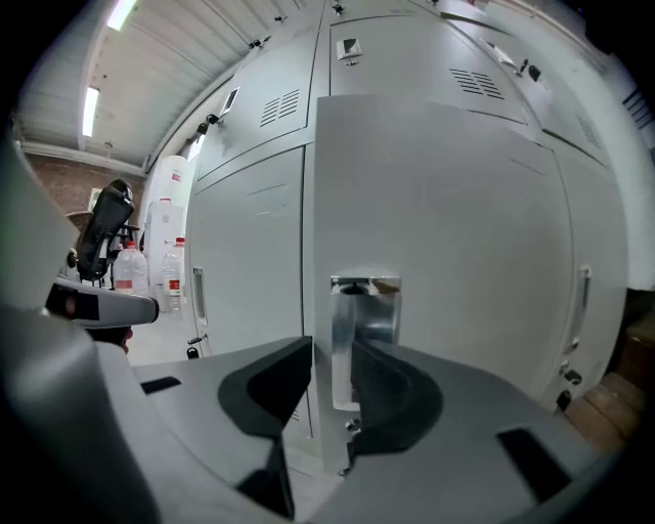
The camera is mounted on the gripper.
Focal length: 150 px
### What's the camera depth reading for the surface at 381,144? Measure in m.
Roughly 0.126 meters.

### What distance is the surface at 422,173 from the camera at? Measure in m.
Roughly 0.113 meters.

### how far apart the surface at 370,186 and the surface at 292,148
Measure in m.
Roughly 0.112 meters.

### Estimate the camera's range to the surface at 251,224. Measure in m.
Roughly 0.180 meters.

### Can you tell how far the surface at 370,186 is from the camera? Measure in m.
Roughly 0.129 meters.

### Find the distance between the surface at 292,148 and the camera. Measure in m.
Roughly 0.159 meters.

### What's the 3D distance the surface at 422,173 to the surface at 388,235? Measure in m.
Roughly 0.065 meters.

